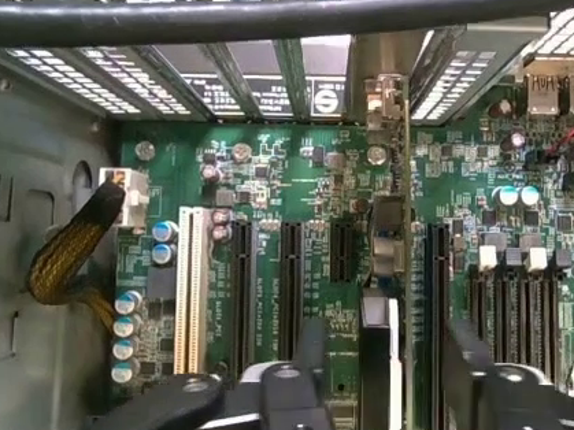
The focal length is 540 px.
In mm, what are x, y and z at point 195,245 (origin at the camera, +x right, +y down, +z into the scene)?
(-36, 12, 224)

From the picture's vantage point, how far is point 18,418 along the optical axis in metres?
0.19

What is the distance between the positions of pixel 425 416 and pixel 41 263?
15.8cm

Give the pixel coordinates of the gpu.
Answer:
[381,406]

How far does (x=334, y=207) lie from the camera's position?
0.765 feet

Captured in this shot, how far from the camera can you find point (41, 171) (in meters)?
0.19

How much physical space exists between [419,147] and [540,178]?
0.06 m

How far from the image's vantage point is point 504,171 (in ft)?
0.75

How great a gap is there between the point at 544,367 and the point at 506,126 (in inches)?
4.11

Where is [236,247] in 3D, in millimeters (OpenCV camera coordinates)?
(-20, 13, 227)

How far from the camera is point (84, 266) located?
8.51 inches

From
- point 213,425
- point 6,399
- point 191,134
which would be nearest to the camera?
point 213,425

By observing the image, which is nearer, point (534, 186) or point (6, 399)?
point (6, 399)

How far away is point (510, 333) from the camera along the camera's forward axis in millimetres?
221

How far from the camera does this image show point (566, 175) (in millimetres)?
222

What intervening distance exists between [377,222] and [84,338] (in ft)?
0.44

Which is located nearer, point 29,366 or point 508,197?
point 29,366

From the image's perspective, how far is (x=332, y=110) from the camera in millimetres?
222
